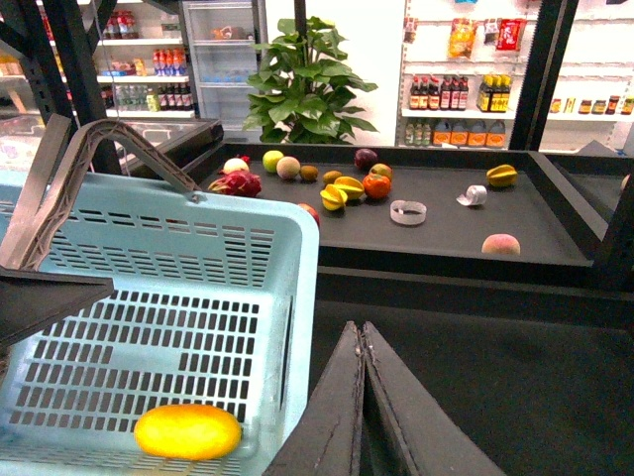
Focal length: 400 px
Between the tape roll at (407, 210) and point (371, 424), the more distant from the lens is the tape roll at (407, 210).
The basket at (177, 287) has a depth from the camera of 55 cm.
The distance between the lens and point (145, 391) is 49 cm.
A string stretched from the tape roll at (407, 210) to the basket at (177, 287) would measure 73 cm.
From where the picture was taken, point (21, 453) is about 42 cm away.
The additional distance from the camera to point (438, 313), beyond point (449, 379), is 13 cm.
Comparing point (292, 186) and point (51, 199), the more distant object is point (292, 186).
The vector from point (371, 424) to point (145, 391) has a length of 49 cm.
